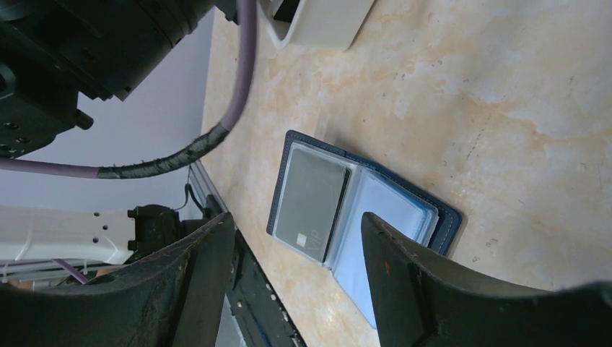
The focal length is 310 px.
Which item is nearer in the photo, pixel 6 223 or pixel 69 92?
pixel 69 92

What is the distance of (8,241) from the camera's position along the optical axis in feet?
1.119

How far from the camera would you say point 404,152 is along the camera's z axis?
0.209 m

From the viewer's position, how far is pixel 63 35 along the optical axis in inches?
6.31

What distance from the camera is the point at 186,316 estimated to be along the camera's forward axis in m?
0.086

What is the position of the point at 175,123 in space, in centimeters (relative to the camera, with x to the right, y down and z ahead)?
(-30.4, -12.1, 72.0)

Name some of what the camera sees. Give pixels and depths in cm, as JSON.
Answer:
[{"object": "card holder", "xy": [426, 210], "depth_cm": 18.0}, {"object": "grey card", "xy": [310, 203], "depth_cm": 25.9}]

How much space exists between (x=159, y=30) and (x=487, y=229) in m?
0.216

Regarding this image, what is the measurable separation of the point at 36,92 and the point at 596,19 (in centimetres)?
27.4

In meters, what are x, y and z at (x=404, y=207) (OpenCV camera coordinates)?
(0.061, 0.020, 0.194)

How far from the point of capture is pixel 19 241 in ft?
1.142

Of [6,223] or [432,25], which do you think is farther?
[6,223]

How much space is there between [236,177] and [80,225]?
214 millimetres

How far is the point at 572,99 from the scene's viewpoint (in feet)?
0.430

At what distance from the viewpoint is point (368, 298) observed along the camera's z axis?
8.55 inches

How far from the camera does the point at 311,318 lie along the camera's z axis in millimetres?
306

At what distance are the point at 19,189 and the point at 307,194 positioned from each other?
2.253 ft

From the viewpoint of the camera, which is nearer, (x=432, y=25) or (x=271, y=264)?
(x=432, y=25)
